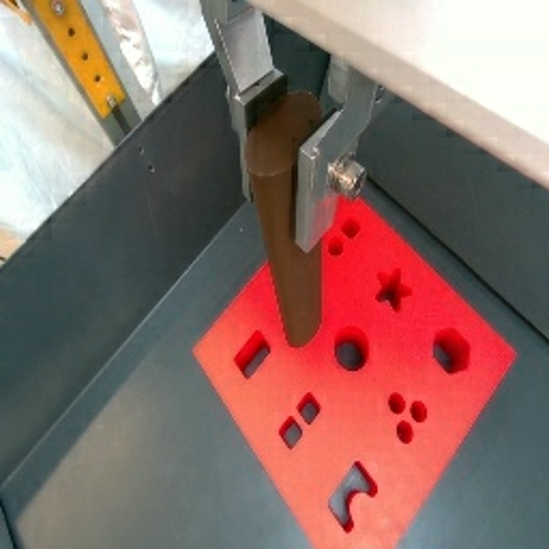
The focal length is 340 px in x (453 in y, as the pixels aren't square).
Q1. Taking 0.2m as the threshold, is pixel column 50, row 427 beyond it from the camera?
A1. yes

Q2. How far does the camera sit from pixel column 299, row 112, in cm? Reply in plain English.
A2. Relative to the camera, pixel column 299, row 112 sits at a depth of 12.7cm.

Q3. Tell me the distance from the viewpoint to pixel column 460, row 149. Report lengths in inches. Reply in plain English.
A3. The z-distance from the camera to pixel column 460, row 149 is 14.6in.

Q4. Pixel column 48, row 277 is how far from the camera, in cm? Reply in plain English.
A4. Pixel column 48, row 277 is at a depth of 33.5cm.

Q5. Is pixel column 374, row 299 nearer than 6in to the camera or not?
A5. no

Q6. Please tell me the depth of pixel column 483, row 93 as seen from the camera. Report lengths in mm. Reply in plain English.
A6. The range from the camera to pixel column 483, row 93 is 62mm.

